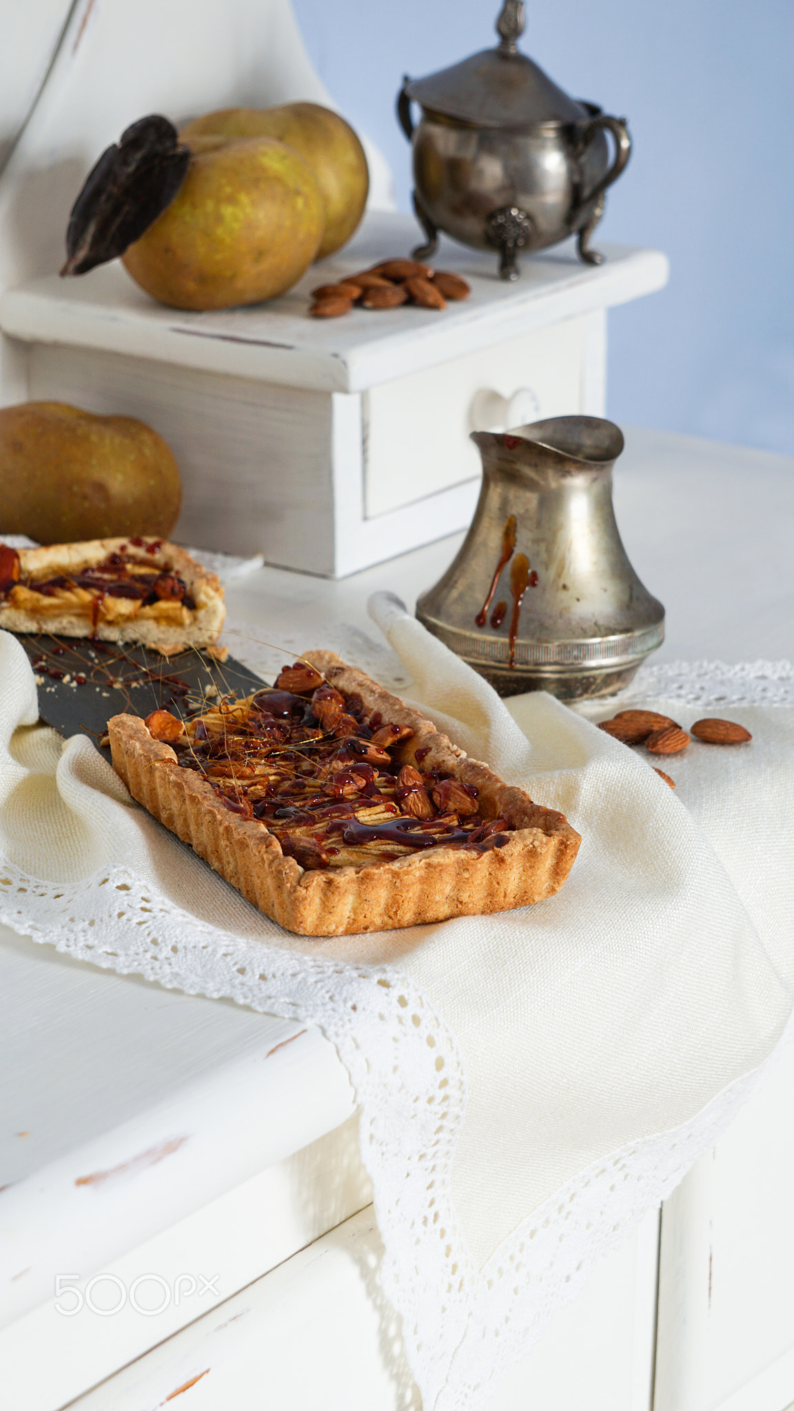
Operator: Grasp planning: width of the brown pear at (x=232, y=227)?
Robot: 3.3 inches
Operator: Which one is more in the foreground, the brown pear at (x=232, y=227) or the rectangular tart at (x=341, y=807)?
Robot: The rectangular tart
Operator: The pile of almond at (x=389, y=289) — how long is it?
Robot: 2.6 inches
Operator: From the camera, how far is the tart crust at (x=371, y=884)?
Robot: 23.3 inches
